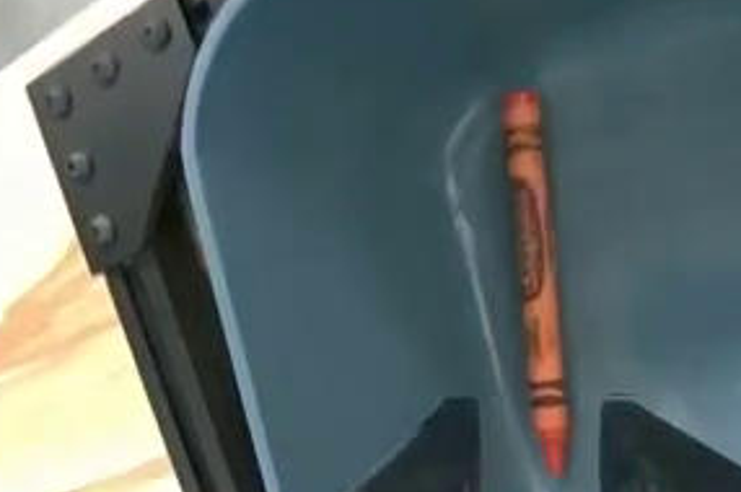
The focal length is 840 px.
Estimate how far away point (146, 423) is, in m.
0.264
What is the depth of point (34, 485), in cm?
28.8
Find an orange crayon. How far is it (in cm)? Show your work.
Position in the image: (524, 128)
Opposite edges: (519, 91), (556, 475)
Apparent span = √((556 − 519)² + (475 − 91)²) = 386 px
Physical span ≈ 9.3 cm
Distance from the camera = focal length × physical span / apparent span = 840 × 9.3 / 386 = 20.2 cm
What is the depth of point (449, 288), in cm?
20.6
